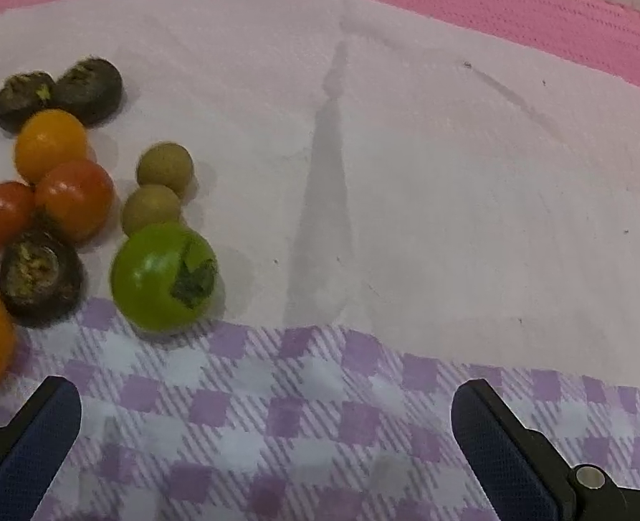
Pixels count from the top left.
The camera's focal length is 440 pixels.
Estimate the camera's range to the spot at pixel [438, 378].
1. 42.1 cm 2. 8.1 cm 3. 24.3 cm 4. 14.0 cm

4

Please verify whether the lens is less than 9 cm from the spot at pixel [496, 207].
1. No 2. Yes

1

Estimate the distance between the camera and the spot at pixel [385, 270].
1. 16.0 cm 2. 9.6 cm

1

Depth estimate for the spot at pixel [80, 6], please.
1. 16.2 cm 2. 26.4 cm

2

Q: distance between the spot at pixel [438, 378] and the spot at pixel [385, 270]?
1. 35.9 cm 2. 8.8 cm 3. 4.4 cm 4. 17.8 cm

3

